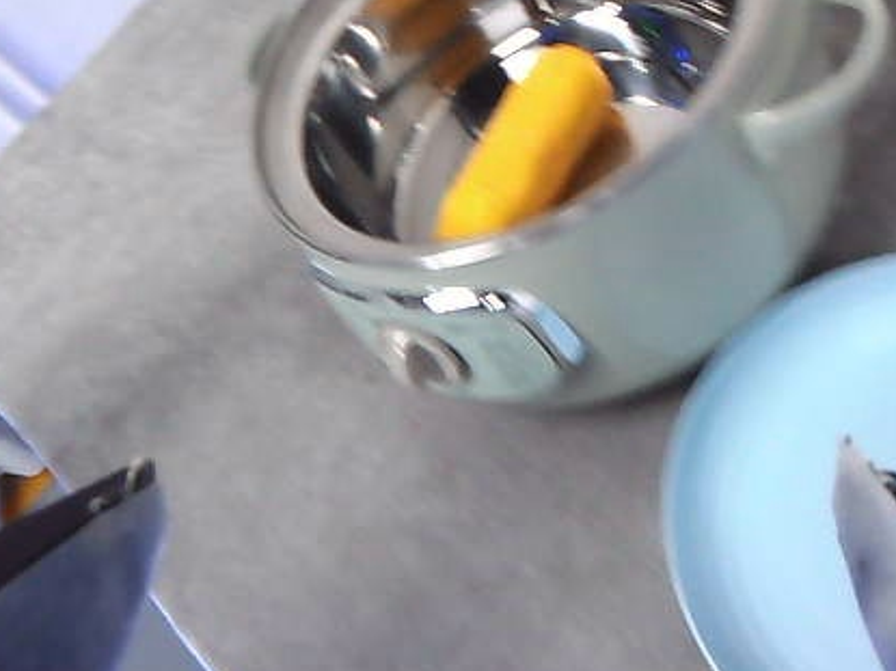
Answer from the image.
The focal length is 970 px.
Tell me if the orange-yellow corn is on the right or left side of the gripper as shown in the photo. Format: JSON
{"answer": "right"}
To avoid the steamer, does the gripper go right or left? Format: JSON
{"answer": "left"}
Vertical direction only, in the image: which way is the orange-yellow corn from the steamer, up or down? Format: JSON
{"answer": "up"}
